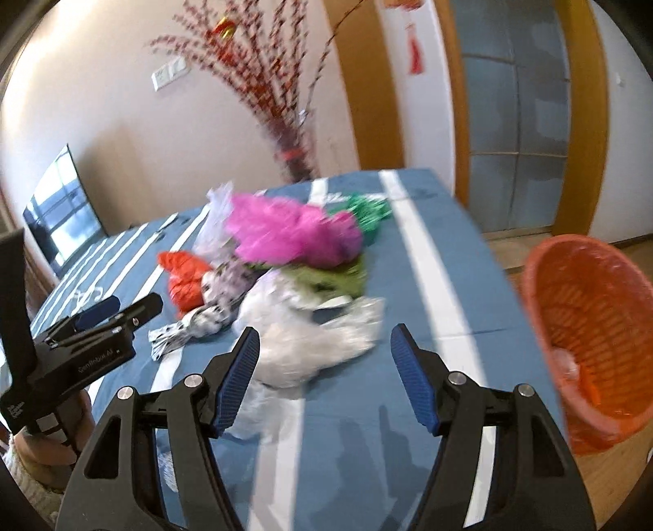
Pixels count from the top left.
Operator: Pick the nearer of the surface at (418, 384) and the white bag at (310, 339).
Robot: the surface at (418, 384)
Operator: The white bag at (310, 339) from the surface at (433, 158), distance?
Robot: 85.9 cm
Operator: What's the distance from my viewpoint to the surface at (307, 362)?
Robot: 16.3 cm
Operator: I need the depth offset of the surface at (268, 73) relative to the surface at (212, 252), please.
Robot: 11.6 cm
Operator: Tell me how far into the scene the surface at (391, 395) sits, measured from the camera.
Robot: 15.5 cm
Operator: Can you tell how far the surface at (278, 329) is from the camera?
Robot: 18.1 cm
